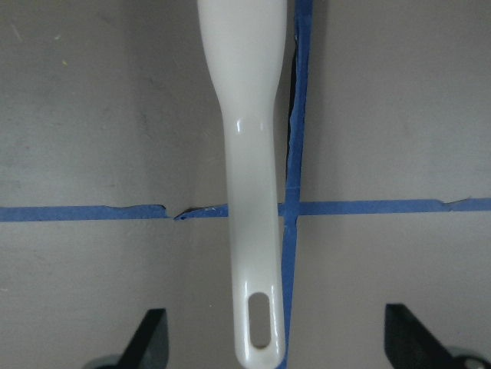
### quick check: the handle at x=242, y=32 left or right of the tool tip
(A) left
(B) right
A

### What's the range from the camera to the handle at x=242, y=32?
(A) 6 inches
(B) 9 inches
A

